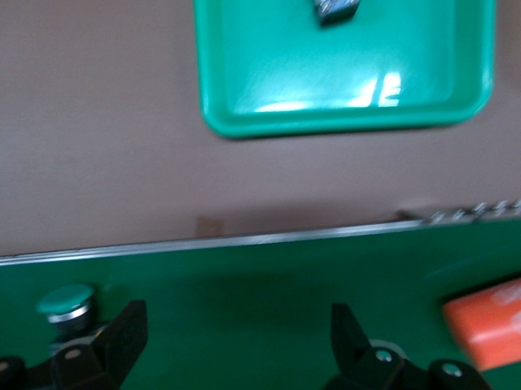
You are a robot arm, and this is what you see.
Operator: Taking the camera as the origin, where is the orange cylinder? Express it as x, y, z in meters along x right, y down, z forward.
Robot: 0.158, 0.088, 0.223
